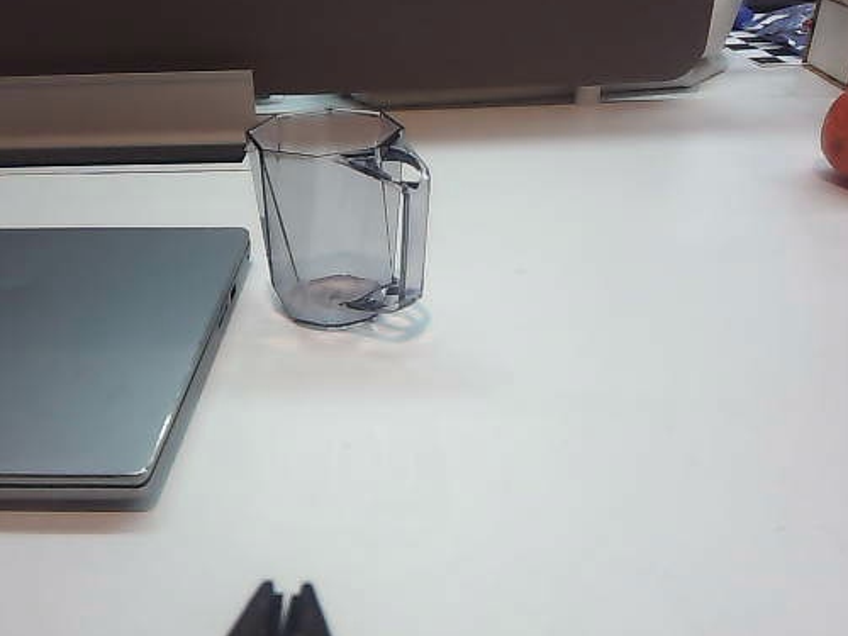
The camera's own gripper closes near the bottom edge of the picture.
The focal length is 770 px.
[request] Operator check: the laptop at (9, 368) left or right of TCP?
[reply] left
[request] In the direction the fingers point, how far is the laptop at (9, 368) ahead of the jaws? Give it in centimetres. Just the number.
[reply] 23.3
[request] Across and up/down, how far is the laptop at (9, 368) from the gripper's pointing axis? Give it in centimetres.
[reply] left by 16.2, then down by 13.2
